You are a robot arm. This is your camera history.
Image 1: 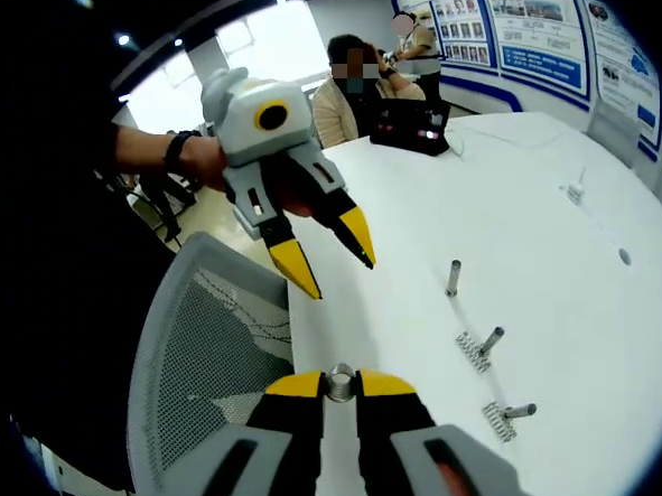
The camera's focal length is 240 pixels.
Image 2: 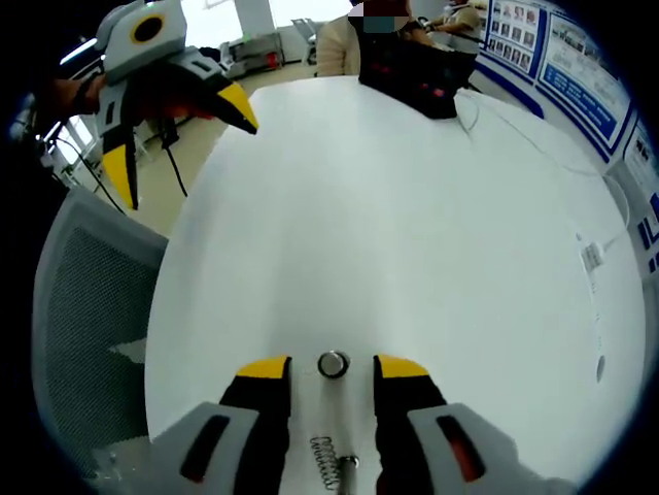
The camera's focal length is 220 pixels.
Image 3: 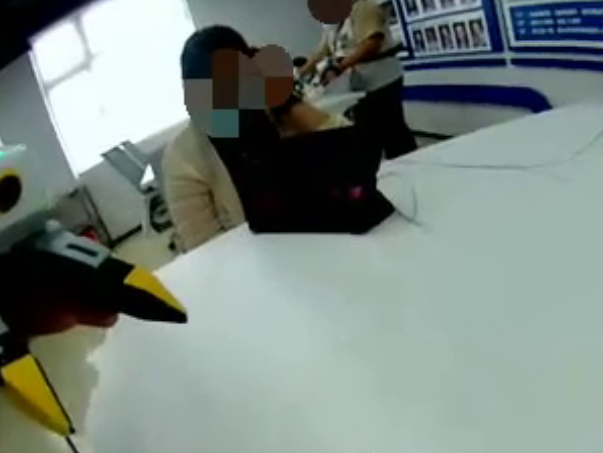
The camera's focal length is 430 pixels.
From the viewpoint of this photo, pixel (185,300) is 55 centimetres away.
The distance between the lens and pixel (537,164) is 58 centimetres.
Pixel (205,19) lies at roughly 408 centimetres from the camera.
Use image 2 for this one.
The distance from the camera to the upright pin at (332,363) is 10 centimetres.
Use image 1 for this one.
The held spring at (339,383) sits 10 centimetres from the camera.
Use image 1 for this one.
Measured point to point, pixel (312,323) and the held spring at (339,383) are 20 centimetres apart.
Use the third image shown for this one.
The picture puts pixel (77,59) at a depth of 373 centimetres.
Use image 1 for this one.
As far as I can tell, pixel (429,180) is 44 centimetres from the camera.
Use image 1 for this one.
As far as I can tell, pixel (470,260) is 29 centimetres from the camera.
